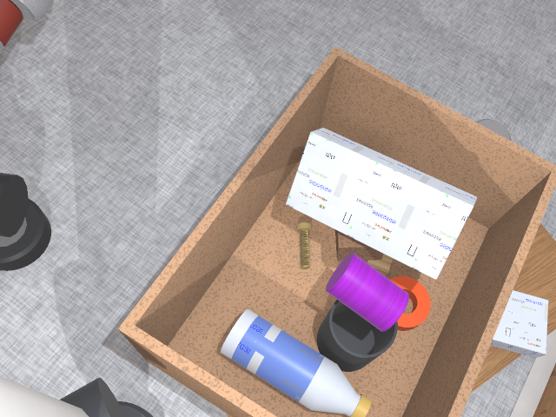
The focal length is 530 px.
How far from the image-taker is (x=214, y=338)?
0.65 m

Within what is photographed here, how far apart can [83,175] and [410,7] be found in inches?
23.77

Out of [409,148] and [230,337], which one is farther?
[409,148]

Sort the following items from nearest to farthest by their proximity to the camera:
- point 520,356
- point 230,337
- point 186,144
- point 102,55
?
point 230,337, point 520,356, point 186,144, point 102,55

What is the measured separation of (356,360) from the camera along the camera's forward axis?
1.856 feet

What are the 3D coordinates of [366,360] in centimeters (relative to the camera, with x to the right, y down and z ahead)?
(9.4, 16.2, 56.4)

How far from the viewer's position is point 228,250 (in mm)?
661

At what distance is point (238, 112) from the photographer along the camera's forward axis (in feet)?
2.59

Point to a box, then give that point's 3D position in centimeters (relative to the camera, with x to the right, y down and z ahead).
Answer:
[523,326], at (30.9, 14.8, 65.2)

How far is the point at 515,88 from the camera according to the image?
852mm

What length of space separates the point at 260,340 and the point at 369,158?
0.23 metres

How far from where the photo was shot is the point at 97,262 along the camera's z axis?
2.229 feet

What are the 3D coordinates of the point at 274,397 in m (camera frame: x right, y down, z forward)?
(-0.003, 0.220, 0.621)

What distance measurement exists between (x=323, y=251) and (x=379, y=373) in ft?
0.55

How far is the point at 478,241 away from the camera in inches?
28.55

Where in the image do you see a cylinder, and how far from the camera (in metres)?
[367,292], 0.526 metres

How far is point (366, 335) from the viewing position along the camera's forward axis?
0.66 m

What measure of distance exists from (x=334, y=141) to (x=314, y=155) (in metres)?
0.03

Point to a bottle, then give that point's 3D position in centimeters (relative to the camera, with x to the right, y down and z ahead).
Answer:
(292, 367), at (1.6, 17.3, 58.1)
